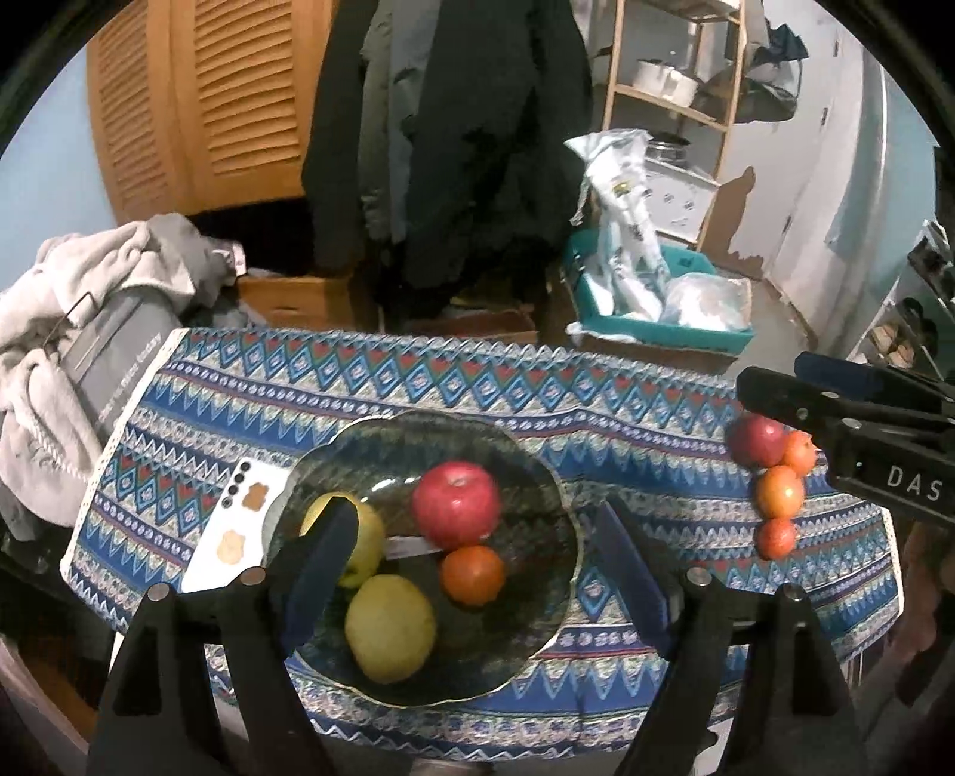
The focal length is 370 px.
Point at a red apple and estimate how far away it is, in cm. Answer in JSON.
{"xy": [455, 502], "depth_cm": 25.8}
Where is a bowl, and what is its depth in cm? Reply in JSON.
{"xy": [376, 459], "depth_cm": 33.1}
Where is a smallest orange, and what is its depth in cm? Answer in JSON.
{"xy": [472, 572], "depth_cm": 23.9}
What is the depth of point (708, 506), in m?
0.322
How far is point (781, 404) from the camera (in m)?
0.103
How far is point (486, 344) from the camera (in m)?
0.414
